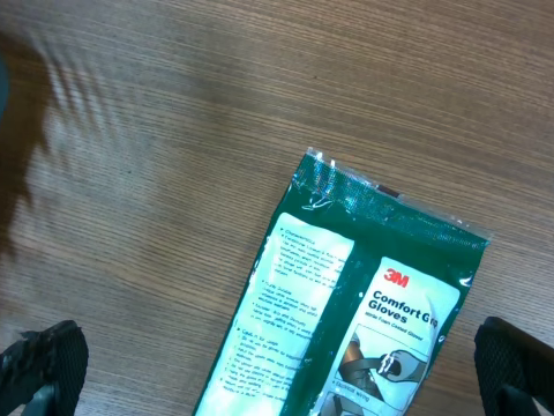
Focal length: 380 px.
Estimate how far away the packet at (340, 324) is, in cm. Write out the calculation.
Physical span ≈ 13.1 cm
Edges: (248, 279), (430, 368)
Span in pixels = √((430 − 248)² + (368 − 279)²) = 203 px
Depth = focal length × physical span / span in pixels = 380 × 13.1 / 203 = 24.5 cm
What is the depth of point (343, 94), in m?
0.26
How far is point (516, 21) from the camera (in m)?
0.27
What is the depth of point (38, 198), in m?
0.25
